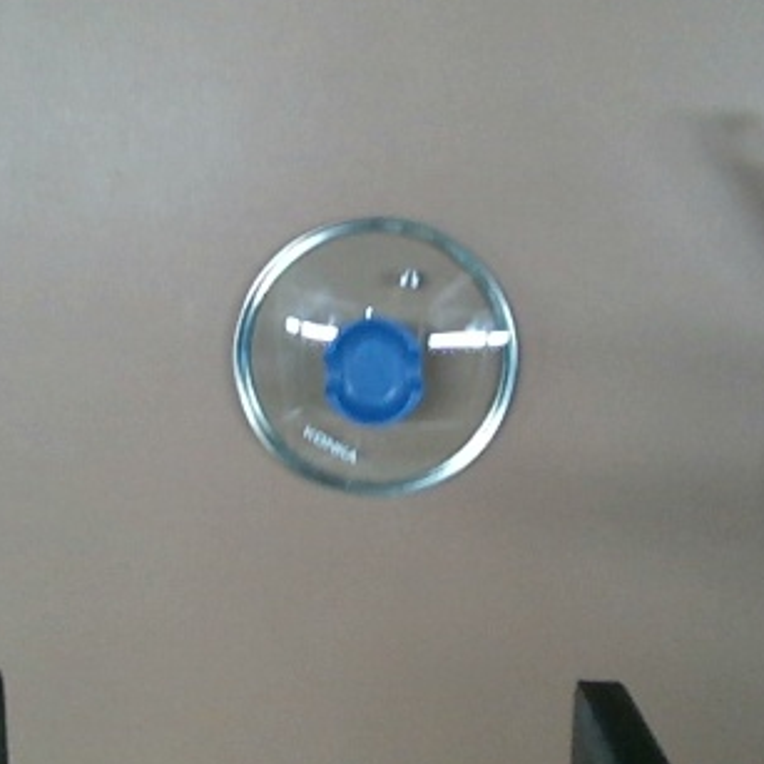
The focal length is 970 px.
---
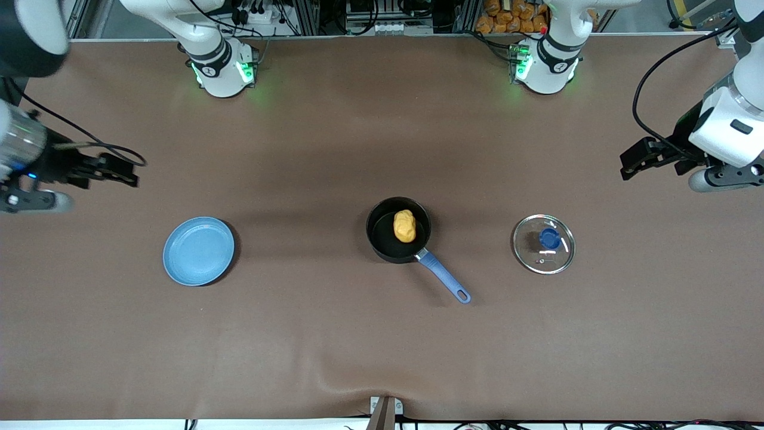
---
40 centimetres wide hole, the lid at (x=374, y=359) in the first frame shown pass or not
Yes
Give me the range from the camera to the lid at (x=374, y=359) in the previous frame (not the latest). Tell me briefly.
The camera is 53.9 centimetres from the lid at (x=374, y=359) in the previous frame (not the latest).
